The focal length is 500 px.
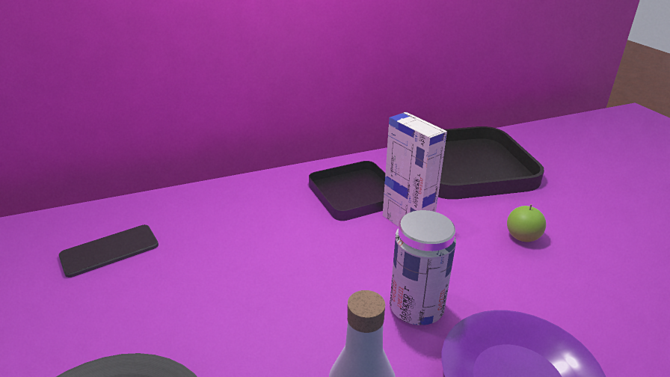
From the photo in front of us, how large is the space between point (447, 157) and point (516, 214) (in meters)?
0.287

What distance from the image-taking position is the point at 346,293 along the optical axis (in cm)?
73.5

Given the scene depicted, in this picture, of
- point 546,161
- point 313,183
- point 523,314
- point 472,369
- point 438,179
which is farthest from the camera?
point 546,161

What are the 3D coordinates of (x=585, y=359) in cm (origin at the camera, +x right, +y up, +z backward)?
(30.5, -20.8, -61.3)

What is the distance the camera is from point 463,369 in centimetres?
61.2

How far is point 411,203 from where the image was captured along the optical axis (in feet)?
2.701

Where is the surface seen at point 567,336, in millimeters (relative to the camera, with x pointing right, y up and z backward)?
(296, -188, -639)

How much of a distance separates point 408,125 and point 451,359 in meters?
0.346

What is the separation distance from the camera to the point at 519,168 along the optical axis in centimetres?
104.3

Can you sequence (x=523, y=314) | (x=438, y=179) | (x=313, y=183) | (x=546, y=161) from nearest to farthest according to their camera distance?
(x=523, y=314) → (x=438, y=179) → (x=313, y=183) → (x=546, y=161)

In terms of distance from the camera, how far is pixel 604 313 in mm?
704

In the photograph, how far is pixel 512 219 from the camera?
0.825m

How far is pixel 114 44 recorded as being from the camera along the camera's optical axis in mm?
902

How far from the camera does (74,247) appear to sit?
31.84 inches

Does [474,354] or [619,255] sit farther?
[619,255]

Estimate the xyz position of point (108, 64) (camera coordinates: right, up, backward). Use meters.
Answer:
(-0.411, 0.225, -0.916)

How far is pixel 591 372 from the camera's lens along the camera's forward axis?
1.963 feet

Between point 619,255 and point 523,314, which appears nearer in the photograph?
point 523,314

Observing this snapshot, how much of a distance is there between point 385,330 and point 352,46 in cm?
63.4

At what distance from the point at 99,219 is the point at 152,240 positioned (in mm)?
136

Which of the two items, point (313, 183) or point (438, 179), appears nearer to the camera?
point (438, 179)

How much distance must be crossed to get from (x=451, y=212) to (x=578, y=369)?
360 millimetres

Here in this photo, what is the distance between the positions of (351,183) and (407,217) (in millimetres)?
347
